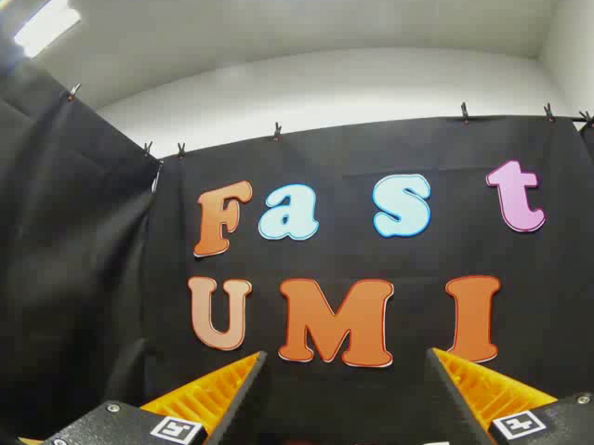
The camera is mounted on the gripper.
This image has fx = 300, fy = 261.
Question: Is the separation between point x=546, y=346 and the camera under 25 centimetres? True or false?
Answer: False.

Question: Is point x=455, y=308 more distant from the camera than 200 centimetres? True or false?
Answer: False.

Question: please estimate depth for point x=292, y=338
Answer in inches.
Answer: ~32.3 inches.

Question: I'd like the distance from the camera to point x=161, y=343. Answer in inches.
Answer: ~38.5 inches.

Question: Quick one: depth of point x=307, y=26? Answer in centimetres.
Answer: ~174.8 centimetres.

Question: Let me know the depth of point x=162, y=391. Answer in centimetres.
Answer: ~90.3 centimetres.

